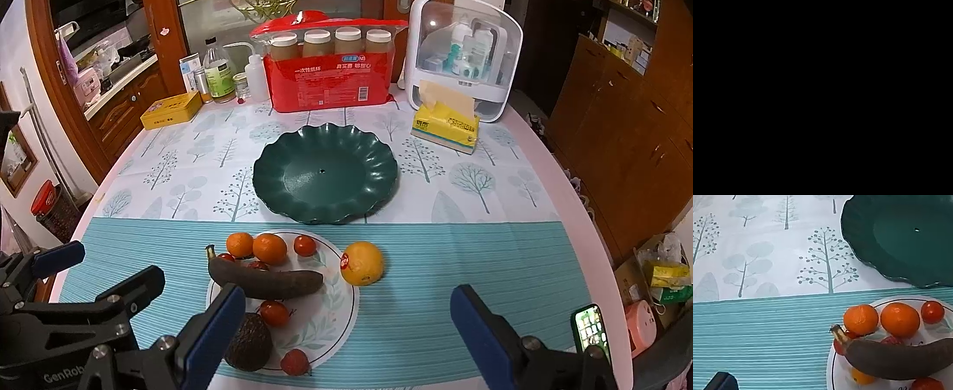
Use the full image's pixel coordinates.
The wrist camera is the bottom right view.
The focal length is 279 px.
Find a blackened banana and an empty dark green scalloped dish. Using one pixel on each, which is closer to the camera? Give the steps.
Blackened banana: pixel (903, 358), depth: about 26.1 cm
Empty dark green scalloped dish: pixel (918, 231), depth: about 42.3 cm
Depths: 26.1 < 42.3
Closer to the camera: blackened banana
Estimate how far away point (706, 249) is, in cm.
42.1
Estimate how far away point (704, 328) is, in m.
0.34
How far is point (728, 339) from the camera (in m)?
0.33
